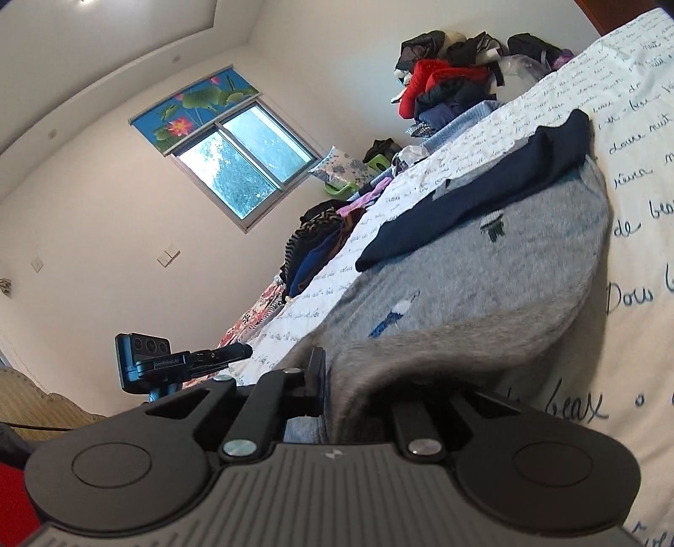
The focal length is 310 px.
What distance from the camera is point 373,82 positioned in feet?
8.357

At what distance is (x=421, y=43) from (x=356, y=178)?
4.276 feet

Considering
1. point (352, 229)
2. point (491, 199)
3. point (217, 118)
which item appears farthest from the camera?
point (217, 118)

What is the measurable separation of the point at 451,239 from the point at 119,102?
313.4cm

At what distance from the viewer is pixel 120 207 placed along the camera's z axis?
6.579 ft

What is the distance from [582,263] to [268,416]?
0.707 feet

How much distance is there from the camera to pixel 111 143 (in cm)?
201.1

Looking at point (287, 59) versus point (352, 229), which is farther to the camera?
point (287, 59)

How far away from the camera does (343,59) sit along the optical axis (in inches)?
97.87

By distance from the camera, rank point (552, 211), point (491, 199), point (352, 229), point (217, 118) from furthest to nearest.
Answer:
1. point (217, 118)
2. point (352, 229)
3. point (491, 199)
4. point (552, 211)

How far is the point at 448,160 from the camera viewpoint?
71.1 centimetres

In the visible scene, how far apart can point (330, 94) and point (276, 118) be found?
62.5 centimetres

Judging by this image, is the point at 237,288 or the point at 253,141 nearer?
the point at 237,288

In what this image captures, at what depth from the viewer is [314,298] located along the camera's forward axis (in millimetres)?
706

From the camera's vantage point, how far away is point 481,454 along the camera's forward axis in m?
0.052

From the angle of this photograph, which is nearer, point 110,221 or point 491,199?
point 491,199

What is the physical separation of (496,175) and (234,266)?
2.262 m

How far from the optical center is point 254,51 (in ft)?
9.354

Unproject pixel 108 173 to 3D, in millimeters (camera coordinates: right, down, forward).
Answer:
(-1842, -890, 1978)

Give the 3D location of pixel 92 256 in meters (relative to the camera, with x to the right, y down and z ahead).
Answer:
(-1.804, -0.193, 1.838)

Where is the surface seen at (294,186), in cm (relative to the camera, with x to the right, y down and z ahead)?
(-36.1, -87.5, 277.8)

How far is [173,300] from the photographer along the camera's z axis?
83.24 inches

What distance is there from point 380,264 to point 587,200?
0.351 metres
